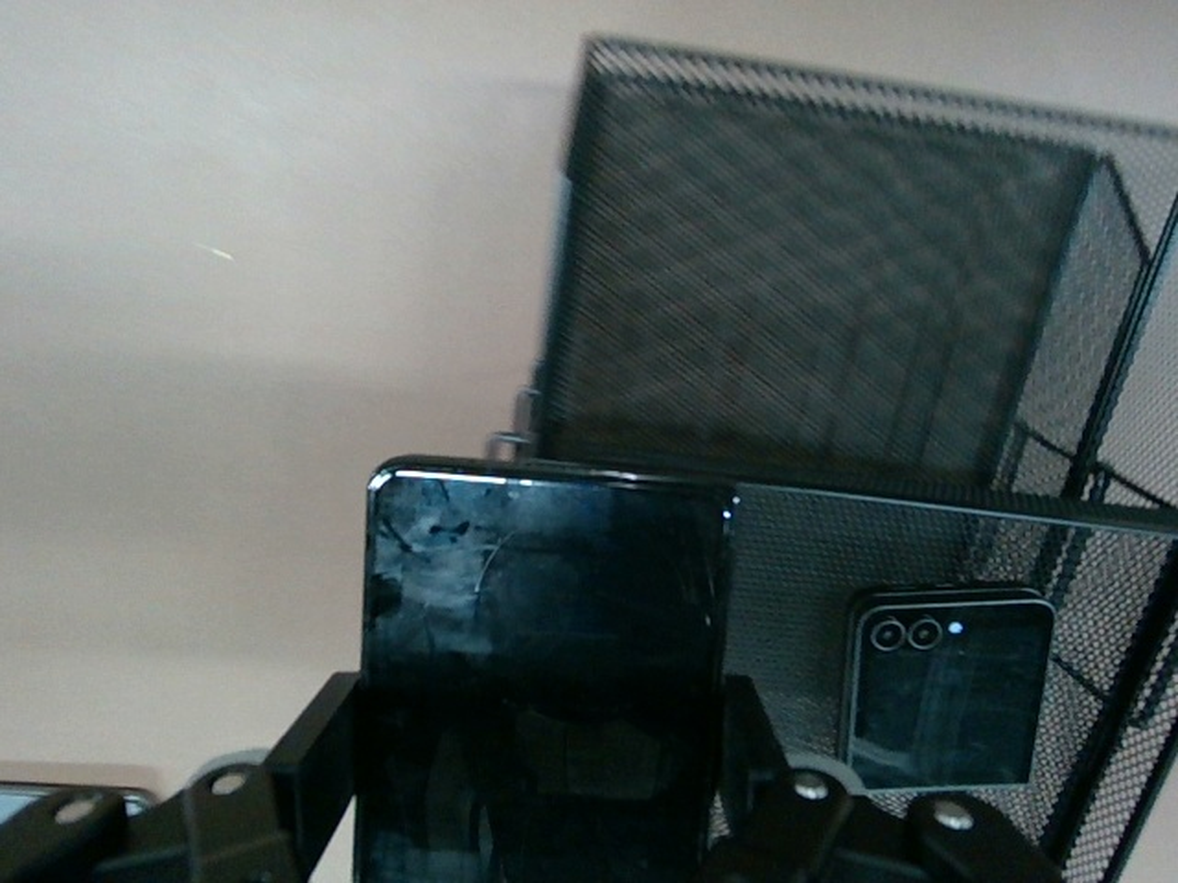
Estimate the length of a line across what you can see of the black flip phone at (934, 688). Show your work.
Actual size: about 7.3 cm
Edge pixels: (845, 688), (1042, 688)
Size in the image = 1042 - 845 = 197 px
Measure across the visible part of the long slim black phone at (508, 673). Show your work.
Actual size: about 7.1 cm
Edge pixels: (361, 667), (718, 682)
Size in the image = sqrt((718 - 361)^2 + (682 - 667)^2) = 357 px
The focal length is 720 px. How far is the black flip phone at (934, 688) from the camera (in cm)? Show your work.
Distance = focal length * actual size / size in the image = 720 * 7.3 / 197 = 26.7 cm
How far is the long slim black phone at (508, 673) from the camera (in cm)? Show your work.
Distance = focal length * actual size / size in the image = 720 * 7.1 / 357 = 14.3 cm
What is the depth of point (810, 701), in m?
0.278
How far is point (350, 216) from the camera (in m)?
0.341
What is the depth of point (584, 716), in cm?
14.1
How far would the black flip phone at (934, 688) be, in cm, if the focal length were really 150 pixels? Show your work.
Distance = focal length * actual size / size in the image = 150 * 7.3 / 197 = 5.6 cm
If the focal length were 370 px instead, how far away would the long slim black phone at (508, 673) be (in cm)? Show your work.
Distance = focal length * actual size / size in the image = 370 * 7.1 / 357 = 7.4 cm
